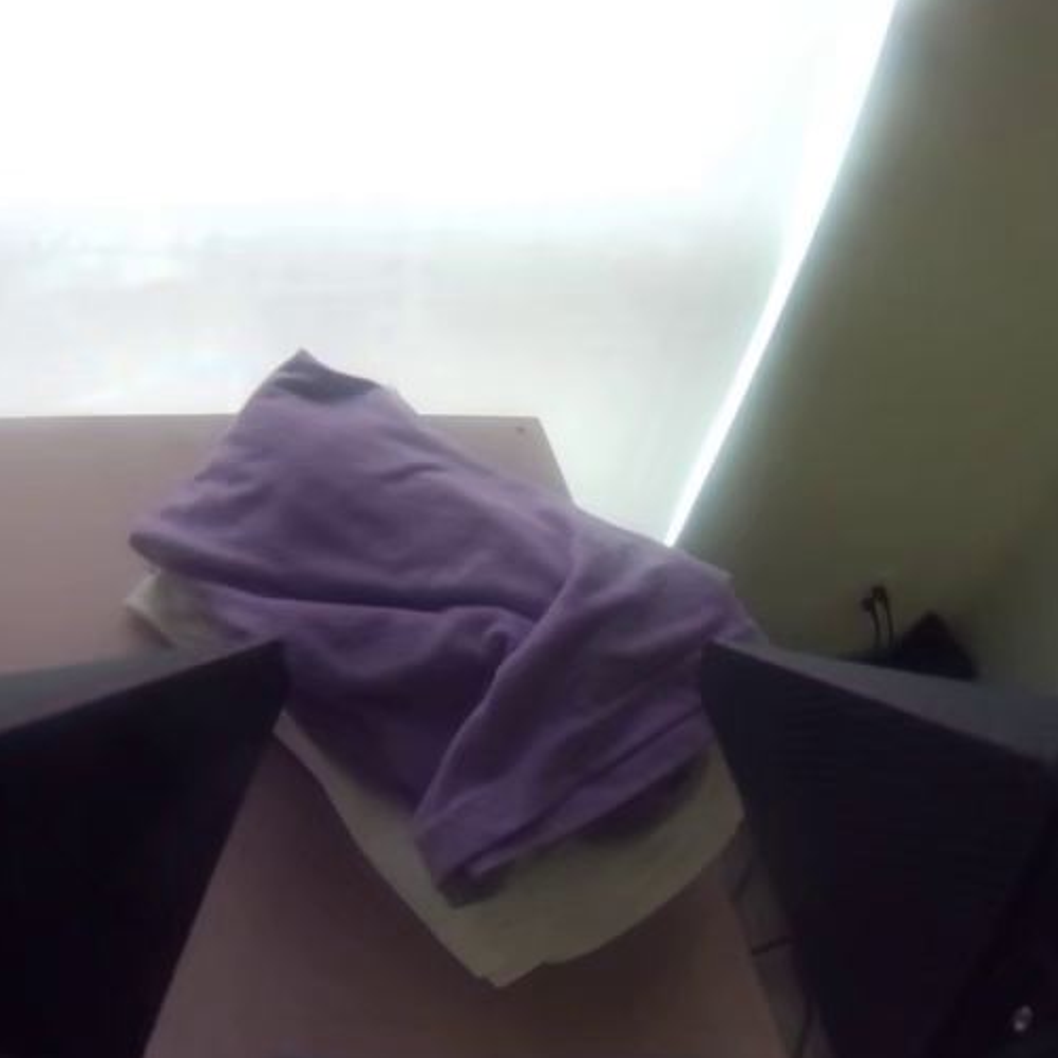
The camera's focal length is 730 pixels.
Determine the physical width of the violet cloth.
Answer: approximately 15.3 cm
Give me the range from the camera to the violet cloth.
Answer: approximately 28.4 cm
